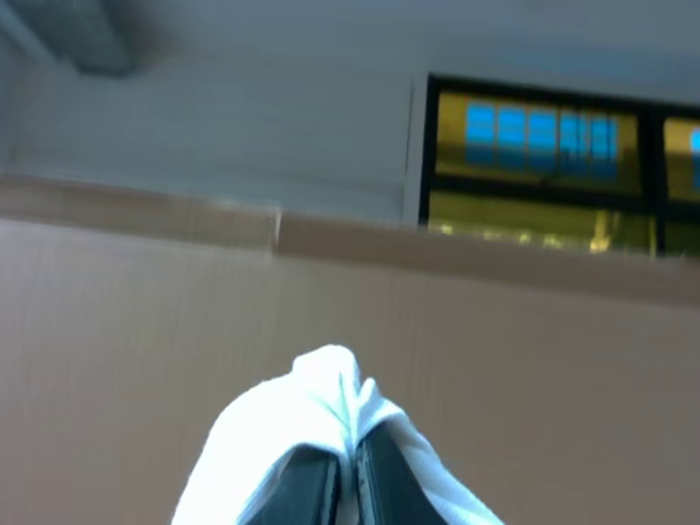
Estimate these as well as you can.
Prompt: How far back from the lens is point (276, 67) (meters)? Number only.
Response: 2.12

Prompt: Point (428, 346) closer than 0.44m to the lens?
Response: Yes

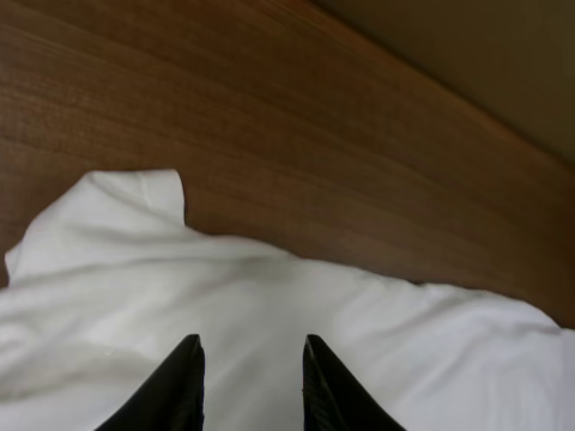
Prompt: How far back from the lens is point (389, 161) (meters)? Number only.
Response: 0.33

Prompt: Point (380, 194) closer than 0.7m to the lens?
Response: Yes

